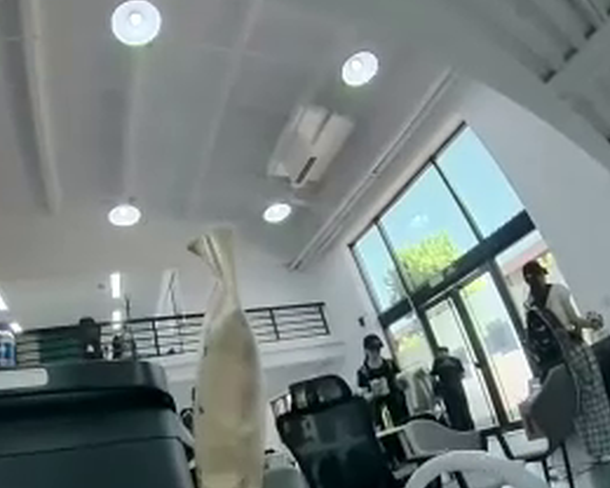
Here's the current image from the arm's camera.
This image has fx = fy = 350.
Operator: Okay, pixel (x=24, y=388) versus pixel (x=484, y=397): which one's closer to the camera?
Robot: pixel (x=24, y=388)
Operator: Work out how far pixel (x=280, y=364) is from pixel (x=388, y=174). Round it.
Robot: around 3.8 m
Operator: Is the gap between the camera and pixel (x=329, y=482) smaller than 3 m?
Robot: yes
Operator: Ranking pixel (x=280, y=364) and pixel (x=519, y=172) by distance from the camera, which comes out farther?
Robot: pixel (x=280, y=364)
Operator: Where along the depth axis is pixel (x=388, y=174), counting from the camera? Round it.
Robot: around 6.2 m
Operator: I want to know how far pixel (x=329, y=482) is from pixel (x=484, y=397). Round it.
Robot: around 4.6 m
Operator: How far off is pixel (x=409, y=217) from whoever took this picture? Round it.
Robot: around 6.3 m
